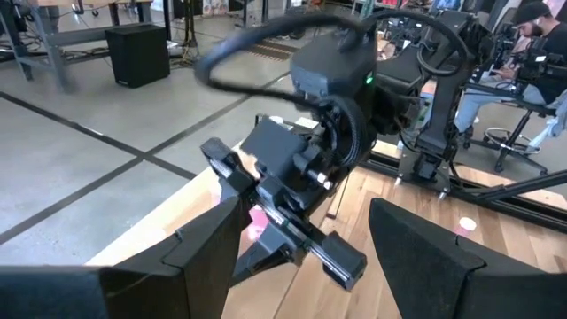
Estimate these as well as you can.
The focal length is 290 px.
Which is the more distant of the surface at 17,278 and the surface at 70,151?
the surface at 70,151
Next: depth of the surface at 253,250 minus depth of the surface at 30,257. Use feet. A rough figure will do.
-4 feet
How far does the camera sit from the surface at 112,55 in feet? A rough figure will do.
10 feet
